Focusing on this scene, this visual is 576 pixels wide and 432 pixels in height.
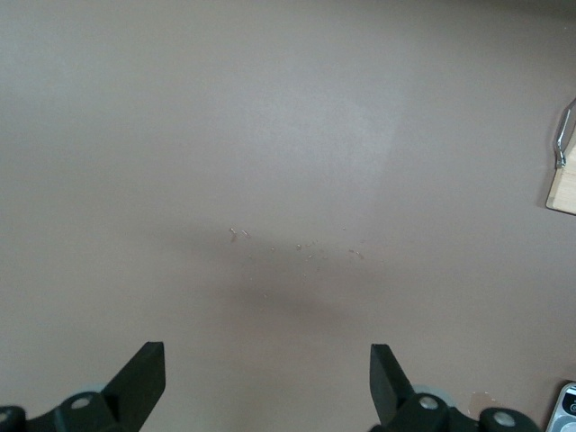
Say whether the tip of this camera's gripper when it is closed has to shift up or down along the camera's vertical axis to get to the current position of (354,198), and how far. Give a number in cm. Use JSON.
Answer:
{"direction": "up", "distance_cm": 9.6}

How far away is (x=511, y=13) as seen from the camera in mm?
499

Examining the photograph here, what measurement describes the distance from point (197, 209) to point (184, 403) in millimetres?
339

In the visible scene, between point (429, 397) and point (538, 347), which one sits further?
point (538, 347)

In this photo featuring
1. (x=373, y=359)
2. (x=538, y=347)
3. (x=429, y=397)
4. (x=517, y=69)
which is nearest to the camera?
(x=429, y=397)

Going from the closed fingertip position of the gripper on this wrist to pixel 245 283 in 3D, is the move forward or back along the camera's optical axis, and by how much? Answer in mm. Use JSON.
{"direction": "forward", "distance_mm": 404}

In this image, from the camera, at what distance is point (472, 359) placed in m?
0.562

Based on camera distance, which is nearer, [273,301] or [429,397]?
[429,397]

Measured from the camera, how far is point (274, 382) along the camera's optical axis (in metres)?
0.585

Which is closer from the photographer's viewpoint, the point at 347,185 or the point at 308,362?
the point at 347,185

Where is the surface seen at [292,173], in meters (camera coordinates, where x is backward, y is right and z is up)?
(-0.543, 0.002, 0.073)

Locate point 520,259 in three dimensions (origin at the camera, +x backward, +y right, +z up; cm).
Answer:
(-53.9, 35.8, -6.2)

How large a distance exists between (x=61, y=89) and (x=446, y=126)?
60.2 centimetres

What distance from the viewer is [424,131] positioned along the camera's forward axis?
1.721ft

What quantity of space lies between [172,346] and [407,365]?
0.393 m

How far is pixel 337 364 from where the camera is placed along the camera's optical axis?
1.887 ft

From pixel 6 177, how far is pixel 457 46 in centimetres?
73.9

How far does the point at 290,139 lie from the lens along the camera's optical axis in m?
0.536

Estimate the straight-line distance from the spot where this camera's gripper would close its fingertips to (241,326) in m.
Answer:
0.433

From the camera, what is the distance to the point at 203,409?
598 millimetres

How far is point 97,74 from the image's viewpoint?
0.541 meters

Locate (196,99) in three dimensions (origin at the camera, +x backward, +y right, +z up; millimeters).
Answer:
(-537, -146, 186)

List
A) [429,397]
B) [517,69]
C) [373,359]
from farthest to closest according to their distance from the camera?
[517,69]
[373,359]
[429,397]

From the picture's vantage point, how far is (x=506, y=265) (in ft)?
1.776

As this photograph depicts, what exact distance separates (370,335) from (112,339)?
0.437 metres

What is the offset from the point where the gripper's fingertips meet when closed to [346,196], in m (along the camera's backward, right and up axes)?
(-0.378, 0.096, 0.099)

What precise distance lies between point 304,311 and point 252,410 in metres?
0.199
